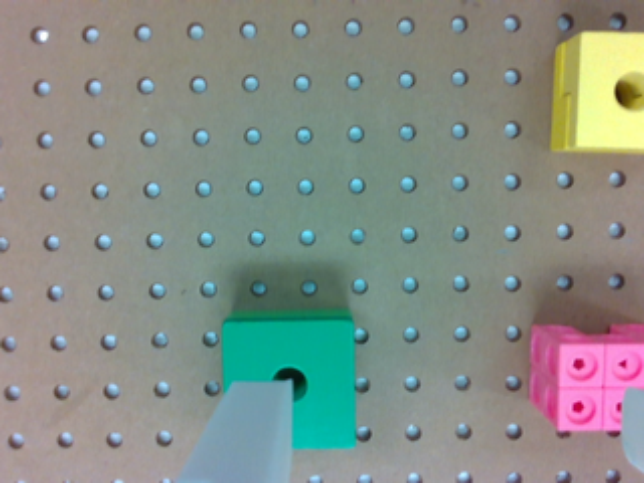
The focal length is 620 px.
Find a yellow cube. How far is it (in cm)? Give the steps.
Position in the image: (598, 103)
Endpoints: (597, 33), (597, 151)
Apparent size = 151 - 33 = 118 px
Real size ≈ 5.1 cm
Depth = focal length * real size / apparent size = 620 * 5.1 / 118 = 26.8 cm
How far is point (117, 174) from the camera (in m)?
0.304
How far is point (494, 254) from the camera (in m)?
0.306
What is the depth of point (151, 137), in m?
0.303
